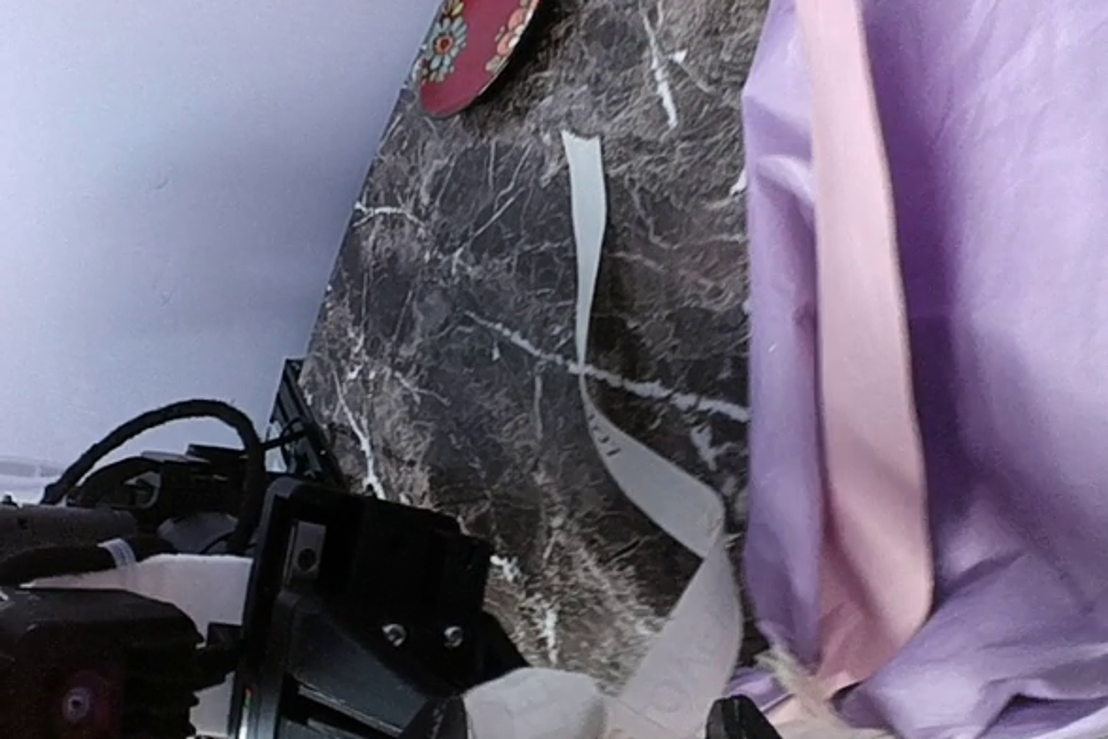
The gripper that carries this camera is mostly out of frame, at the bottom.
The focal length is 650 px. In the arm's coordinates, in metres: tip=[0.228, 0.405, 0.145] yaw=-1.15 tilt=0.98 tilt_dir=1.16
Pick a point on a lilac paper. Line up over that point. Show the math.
Lilac paper: pixel (1041, 68)
Where the gripper would land: (847, 635)
Offset right in the image ≈ 0.081 m
Offset up in the image ≈ 0.113 m
Image right, in the arm's axes = (cos(yaw), sin(yaw)) = (cos(-1.15), sin(-1.15)) = (0.408, -0.913)
Image up, in the arm's axes = (-sin(yaw), cos(yaw)) = (0.913, 0.408)
Move = offset right × image right + offset up × image up = 0.081 × (0.408, -0.913) + 0.113 × (0.913, 0.408) = (0.136, -0.028) m
New position = tip + move = (0.228, 0.405) + (0.136, -0.028) = (0.364, 0.377) m
Length of the move = √(0.136² + (-0.028)²) = 0.139 m
Lined up before the move (within 0.02 m)? 0.139 ≥ 0.02, so no
